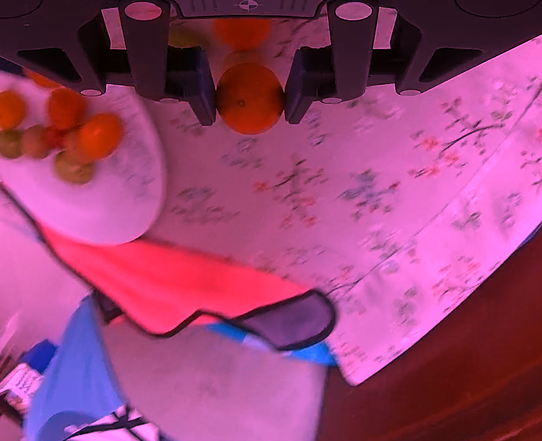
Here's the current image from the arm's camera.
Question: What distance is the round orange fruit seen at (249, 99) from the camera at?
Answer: 13 cm

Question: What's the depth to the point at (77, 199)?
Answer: 30 cm

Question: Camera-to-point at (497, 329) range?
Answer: 20 cm

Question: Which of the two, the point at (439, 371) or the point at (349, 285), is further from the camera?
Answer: The point at (349, 285)

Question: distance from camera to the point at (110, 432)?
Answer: 29 cm

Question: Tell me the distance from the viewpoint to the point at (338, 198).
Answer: 25 cm

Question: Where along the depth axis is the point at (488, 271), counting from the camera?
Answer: 22 cm

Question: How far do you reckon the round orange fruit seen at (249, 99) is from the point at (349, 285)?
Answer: 22 cm

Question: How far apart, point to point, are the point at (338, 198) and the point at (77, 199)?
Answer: 23 cm

